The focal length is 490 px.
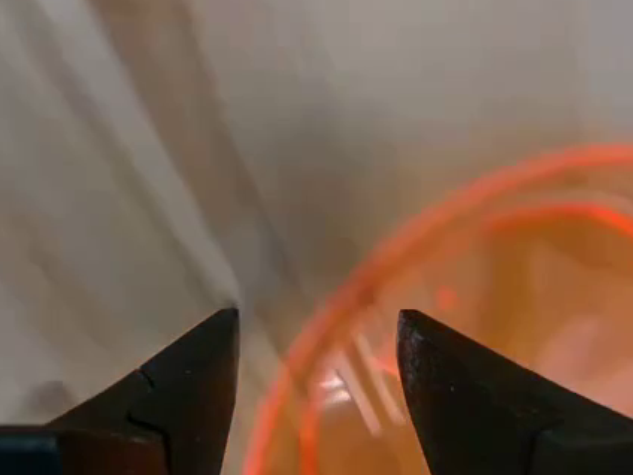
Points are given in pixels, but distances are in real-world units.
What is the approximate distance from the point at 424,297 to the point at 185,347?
67 mm

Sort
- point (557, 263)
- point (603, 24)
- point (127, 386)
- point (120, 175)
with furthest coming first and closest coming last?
point (557, 263)
point (603, 24)
point (120, 175)
point (127, 386)

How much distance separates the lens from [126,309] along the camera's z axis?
102 mm

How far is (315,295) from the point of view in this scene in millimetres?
115

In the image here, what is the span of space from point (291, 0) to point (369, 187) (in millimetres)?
42

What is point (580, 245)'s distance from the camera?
13.5 cm

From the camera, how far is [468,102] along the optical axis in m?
0.110

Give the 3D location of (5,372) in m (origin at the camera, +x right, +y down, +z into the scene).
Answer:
(-0.067, 0.029, 0.098)

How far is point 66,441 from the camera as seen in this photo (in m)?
0.033

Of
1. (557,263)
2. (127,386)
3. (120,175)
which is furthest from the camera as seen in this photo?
(557,263)

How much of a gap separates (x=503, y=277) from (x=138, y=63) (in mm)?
102

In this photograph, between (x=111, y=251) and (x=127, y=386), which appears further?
(x=111, y=251)

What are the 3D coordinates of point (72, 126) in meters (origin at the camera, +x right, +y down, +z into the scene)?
(-0.045, -0.021, 0.086)

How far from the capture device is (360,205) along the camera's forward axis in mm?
110

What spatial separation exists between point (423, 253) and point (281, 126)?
48 mm

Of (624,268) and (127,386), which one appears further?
(624,268)

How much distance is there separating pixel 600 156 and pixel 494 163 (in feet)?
0.102

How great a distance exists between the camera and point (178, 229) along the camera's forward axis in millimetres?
99

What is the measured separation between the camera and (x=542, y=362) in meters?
0.148

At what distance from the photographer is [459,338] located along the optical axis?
0.296 feet

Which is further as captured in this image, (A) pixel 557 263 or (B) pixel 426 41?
(A) pixel 557 263

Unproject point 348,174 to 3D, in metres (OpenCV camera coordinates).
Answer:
(0.007, -0.014, 0.107)
